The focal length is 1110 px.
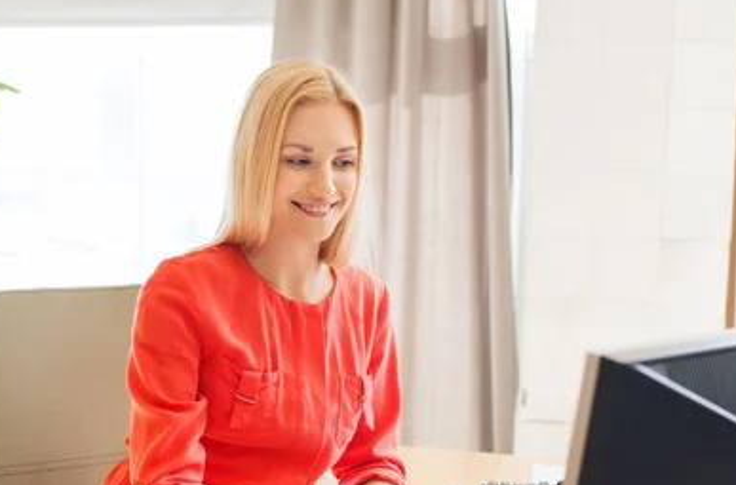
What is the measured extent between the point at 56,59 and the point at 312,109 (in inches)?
73.3

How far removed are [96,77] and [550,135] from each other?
137 centimetres

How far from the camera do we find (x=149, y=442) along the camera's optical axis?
128 cm

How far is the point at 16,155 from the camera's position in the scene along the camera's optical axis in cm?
311

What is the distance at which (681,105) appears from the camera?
227 centimetres

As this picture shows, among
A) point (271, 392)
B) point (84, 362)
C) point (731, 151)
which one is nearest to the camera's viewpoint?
point (271, 392)

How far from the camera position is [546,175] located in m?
2.30

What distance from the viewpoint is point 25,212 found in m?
3.13

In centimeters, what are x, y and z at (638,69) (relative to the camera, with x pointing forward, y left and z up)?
(227, -55, 35)

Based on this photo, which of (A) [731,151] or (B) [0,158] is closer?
(A) [731,151]

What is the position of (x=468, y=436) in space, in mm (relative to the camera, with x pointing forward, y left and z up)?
(2689, -245, -471)

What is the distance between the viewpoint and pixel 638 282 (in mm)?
2286

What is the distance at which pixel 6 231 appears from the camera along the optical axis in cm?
314

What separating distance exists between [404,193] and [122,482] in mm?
1392

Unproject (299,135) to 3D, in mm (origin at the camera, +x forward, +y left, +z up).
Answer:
(1415, 87, 134)

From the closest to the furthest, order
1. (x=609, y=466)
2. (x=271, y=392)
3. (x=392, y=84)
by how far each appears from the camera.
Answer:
(x=609, y=466)
(x=271, y=392)
(x=392, y=84)

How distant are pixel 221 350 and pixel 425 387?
1.40 metres

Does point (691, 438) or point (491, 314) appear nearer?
point (691, 438)

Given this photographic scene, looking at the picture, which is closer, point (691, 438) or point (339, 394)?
point (691, 438)

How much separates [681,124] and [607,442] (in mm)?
1713

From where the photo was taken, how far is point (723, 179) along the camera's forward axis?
2.26 metres

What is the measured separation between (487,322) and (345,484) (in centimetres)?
122

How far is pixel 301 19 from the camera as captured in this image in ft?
9.01
